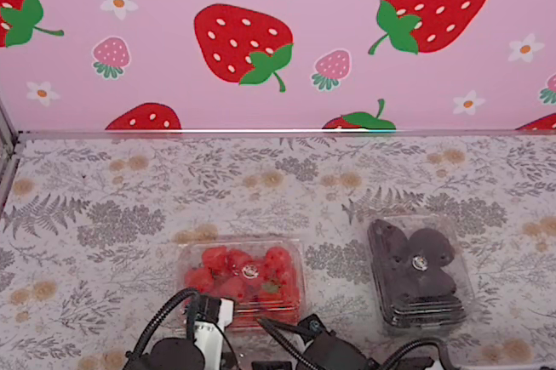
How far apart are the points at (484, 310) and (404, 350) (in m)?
0.348
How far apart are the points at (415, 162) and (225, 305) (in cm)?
59.6
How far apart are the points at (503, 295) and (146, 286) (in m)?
0.585
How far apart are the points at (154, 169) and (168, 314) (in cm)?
60.9
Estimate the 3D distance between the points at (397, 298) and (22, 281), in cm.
60.9
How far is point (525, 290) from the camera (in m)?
1.020
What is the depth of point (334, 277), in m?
1.034
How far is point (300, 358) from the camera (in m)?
0.685
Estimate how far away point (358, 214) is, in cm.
111.8
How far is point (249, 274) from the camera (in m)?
0.934
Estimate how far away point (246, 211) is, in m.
1.123
